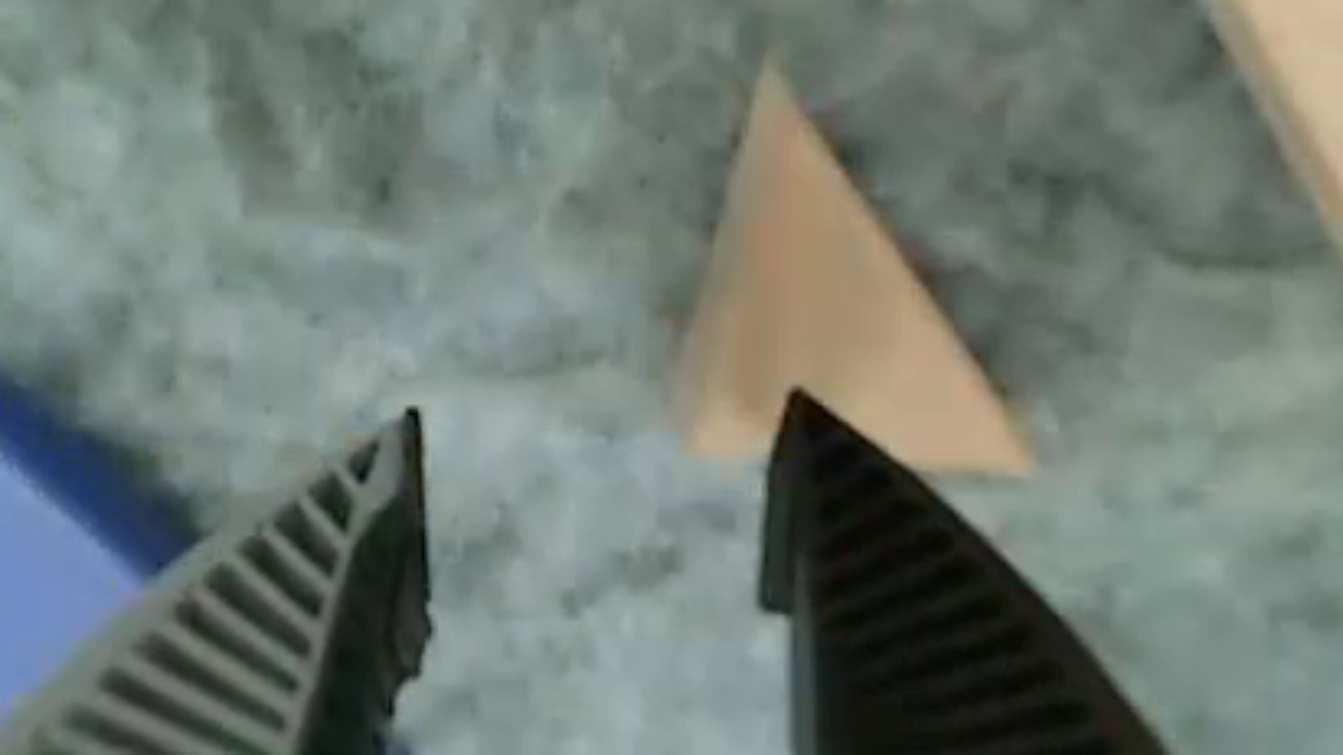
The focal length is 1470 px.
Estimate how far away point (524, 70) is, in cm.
12.3
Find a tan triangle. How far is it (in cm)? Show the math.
Location: (825, 305)
Edges: (678, 415), (902, 263)
Size in the image = √((902 - 678)² + (415 - 263)²) = 271 px
Actual size ≈ 2.5 cm
Depth = focal length × actual size / size in the image = 1470 × 2.5 / 271 = 13.6 cm
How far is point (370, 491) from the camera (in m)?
0.113
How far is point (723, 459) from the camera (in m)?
0.143
